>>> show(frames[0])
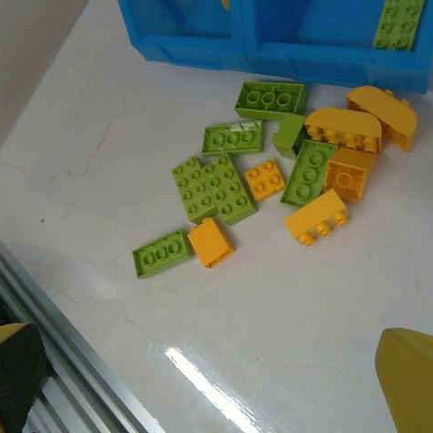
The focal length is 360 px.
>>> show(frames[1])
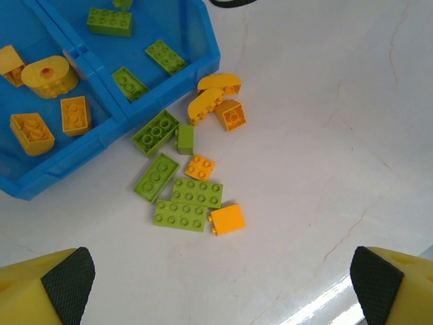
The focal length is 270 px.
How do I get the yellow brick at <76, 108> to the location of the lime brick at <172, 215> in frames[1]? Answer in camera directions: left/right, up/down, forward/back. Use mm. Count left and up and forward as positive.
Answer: (-139, -140, -34)
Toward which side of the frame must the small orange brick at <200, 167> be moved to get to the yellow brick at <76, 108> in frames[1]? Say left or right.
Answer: left
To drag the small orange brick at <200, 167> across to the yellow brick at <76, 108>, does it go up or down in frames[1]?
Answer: up
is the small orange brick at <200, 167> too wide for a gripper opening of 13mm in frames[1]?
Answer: Yes
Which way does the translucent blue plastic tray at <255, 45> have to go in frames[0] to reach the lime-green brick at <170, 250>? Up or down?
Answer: down
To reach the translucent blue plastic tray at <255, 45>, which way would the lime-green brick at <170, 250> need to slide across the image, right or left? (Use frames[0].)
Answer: right
